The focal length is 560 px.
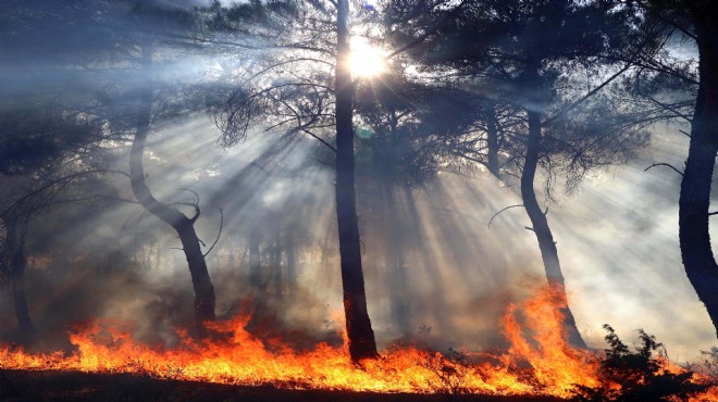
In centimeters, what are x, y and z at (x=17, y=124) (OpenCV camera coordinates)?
(-750, -169, 1230)

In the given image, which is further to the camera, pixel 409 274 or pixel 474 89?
pixel 409 274

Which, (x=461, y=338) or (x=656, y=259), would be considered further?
(x=656, y=259)

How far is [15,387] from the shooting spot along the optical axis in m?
9.00

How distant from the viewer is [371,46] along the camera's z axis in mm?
11750

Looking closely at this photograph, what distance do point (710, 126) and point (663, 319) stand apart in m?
16.8

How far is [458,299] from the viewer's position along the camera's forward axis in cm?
2594

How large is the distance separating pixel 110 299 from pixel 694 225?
91.9ft

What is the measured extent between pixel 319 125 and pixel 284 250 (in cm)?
2882

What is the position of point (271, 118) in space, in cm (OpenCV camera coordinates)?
(-191, -179, 1218)

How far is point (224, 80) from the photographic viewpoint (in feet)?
41.0

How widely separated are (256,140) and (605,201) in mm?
24287

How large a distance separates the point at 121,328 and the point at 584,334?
1746 centimetres

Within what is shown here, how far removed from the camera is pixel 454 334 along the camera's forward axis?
19328 mm

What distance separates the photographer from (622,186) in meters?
34.8

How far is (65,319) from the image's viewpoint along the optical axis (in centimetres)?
2569

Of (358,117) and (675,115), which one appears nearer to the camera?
(675,115)

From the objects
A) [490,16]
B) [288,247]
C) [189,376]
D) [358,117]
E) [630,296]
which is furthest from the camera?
[288,247]

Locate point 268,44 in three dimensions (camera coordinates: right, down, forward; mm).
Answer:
(-1850, -3202, 11398)

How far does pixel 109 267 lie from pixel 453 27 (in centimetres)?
2708

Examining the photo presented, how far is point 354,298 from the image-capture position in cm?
1093

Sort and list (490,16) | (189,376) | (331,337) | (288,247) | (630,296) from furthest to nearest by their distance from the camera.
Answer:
(288,247) → (630,296) → (331,337) → (490,16) → (189,376)

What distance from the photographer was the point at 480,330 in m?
19.5
